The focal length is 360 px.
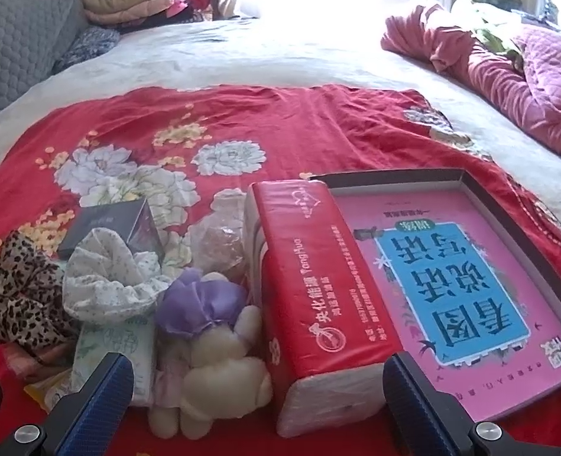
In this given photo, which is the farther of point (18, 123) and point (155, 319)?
point (18, 123)

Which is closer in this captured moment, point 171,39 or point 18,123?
point 18,123

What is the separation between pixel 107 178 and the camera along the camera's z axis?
0.486 m

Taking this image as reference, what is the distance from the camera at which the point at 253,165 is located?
0.498 m

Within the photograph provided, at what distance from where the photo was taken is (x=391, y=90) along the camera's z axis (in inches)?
29.19

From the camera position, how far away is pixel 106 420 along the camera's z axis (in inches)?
3.45

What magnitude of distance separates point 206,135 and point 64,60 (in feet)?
3.554

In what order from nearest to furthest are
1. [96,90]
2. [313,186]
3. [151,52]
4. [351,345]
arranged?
[351,345], [313,186], [96,90], [151,52]

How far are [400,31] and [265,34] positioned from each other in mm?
549

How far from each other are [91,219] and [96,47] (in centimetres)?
131.8

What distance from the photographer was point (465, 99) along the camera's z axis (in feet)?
2.664

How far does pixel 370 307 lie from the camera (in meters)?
0.212

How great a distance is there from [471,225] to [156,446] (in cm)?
39.9

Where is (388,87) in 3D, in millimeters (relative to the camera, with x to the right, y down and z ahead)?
(260, -337, 805)

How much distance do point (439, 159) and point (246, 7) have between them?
2.624 meters

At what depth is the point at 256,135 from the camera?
574mm

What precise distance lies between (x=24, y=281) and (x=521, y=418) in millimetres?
412

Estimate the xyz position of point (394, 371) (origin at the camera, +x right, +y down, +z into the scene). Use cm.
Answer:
(3.7, 4.5, 10.6)

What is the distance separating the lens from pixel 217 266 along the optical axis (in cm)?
27.3

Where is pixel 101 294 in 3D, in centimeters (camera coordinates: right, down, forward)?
(-12.0, 4.3, 22.2)

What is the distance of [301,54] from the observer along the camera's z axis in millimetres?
1045

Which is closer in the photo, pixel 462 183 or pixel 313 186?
pixel 313 186

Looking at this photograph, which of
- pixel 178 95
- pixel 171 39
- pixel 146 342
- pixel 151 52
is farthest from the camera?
pixel 171 39
